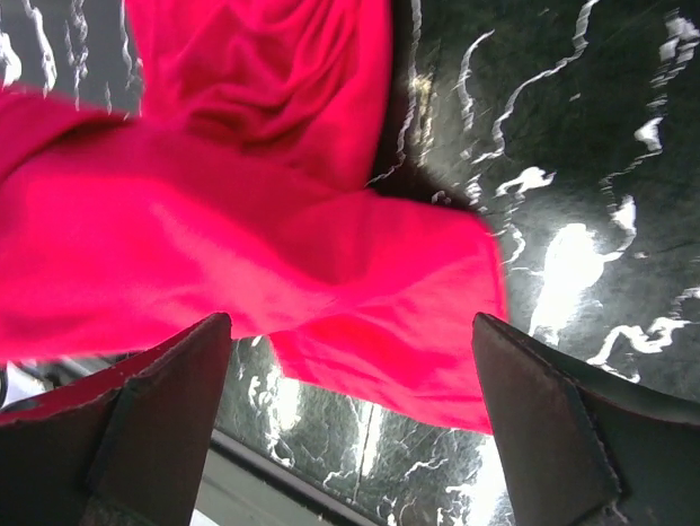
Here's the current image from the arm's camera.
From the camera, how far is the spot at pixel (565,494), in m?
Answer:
0.085 metres
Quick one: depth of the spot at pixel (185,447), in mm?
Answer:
111 millimetres
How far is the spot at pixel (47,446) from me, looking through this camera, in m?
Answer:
0.062 metres
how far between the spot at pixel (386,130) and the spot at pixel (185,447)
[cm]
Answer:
17.0 centimetres
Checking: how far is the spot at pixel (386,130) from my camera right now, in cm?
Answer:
22.2 centimetres
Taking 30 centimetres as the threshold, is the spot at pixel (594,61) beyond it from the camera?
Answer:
no
